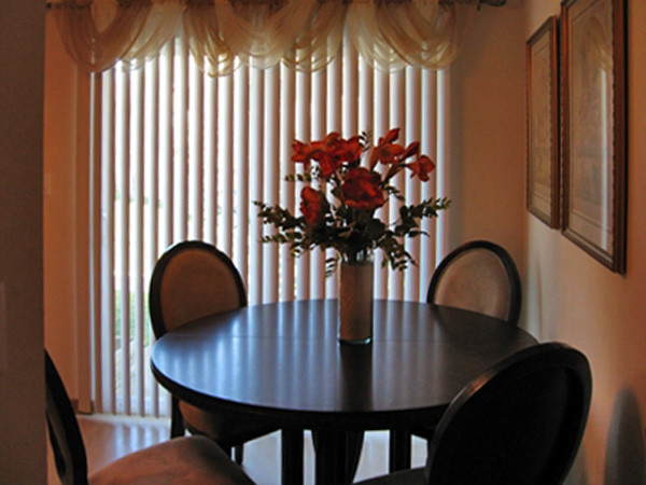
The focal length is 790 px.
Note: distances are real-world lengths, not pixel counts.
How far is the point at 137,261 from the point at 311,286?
87 cm

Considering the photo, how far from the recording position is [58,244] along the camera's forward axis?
12.9 ft

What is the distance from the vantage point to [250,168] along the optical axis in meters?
3.81

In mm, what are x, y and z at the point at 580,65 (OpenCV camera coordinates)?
(763, -524, 2322)

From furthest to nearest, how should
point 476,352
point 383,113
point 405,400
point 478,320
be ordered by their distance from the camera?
point 383,113, point 478,320, point 476,352, point 405,400

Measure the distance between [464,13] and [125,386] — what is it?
2.42 meters

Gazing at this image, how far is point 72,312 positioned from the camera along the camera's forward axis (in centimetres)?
396

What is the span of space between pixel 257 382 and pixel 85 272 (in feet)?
6.90

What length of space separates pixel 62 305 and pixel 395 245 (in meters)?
2.30

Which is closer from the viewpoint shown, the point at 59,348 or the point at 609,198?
the point at 609,198

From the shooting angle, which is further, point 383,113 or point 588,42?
point 383,113

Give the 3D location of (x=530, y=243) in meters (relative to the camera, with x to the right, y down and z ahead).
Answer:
(0.93, 0.00, 3.51)

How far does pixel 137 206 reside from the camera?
3.85m

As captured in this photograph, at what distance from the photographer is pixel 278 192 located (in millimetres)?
3801

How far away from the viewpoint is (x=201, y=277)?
10.2 feet

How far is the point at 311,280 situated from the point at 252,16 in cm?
128

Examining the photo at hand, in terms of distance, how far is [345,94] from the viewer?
3.72 meters

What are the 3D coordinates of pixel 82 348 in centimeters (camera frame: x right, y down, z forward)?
(-121, 53, 394)

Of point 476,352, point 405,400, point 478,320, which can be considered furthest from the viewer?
point 478,320

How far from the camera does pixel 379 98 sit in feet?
12.1

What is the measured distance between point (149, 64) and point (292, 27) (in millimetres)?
743

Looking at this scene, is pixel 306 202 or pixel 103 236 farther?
pixel 103 236

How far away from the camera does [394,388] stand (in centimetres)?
200
